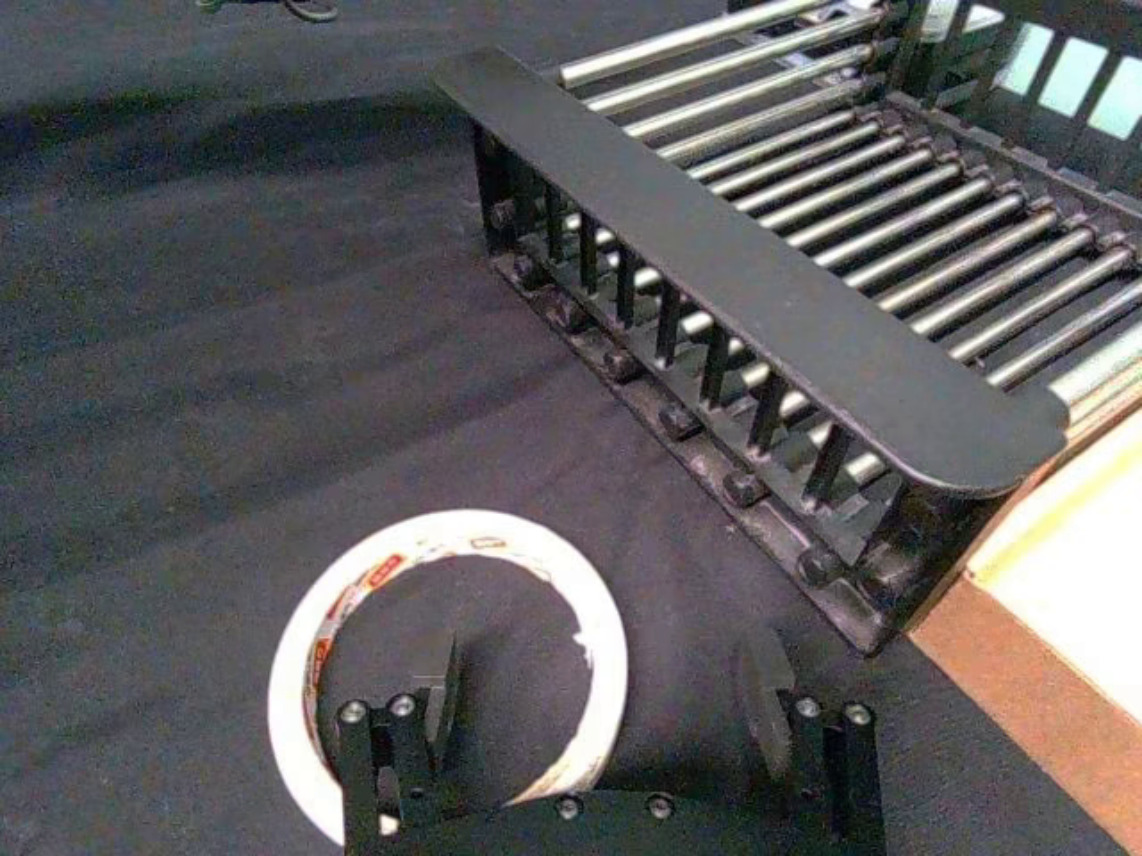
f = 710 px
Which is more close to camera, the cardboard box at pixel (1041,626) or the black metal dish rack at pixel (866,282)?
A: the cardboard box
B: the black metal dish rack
A
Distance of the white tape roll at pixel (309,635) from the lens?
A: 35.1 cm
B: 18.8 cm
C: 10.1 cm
B
